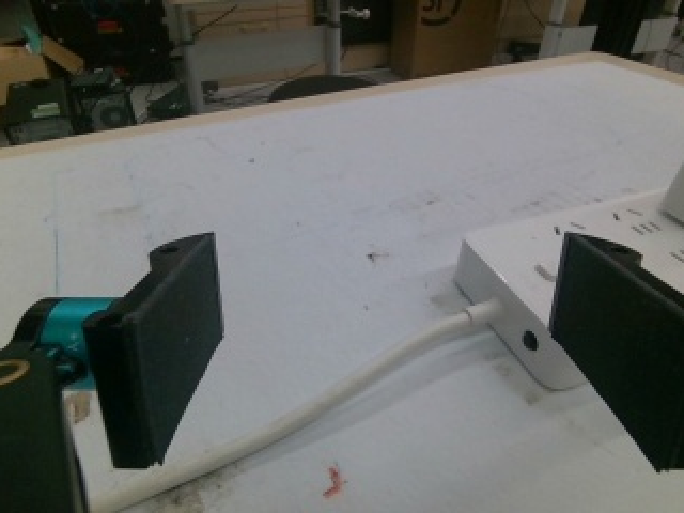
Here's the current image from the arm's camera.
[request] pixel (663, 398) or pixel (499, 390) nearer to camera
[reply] pixel (663, 398)
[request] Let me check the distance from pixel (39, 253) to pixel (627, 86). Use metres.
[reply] 0.606 meters
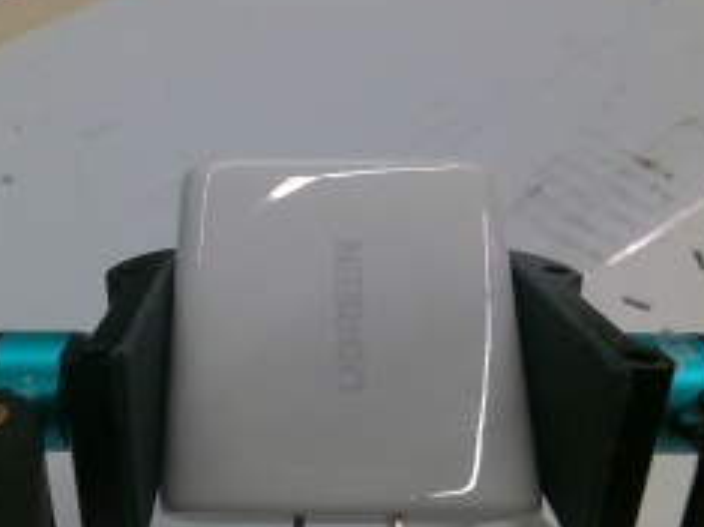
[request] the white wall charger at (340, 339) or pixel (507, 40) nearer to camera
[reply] the white wall charger at (340, 339)
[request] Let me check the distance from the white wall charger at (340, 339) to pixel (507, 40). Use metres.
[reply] 0.277 meters
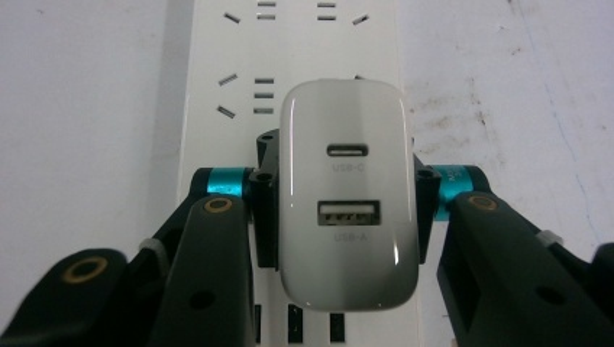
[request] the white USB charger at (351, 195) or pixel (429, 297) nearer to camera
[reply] the white USB charger at (351, 195)
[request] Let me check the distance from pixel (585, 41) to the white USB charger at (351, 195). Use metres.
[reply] 0.184 meters
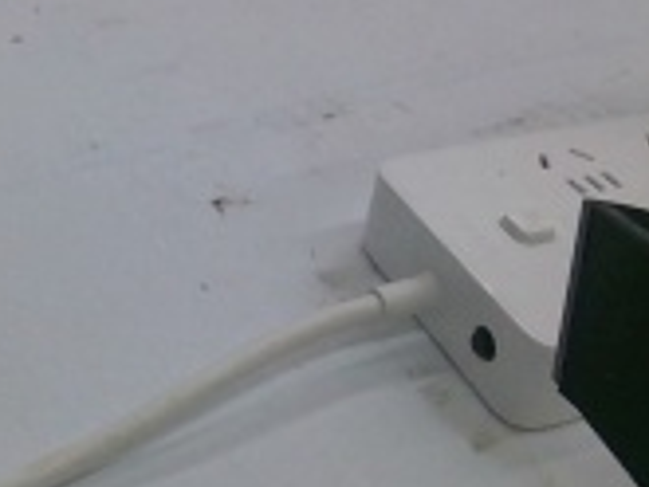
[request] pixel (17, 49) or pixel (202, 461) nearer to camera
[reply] pixel (202, 461)
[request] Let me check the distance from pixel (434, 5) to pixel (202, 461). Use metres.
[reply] 0.306 meters
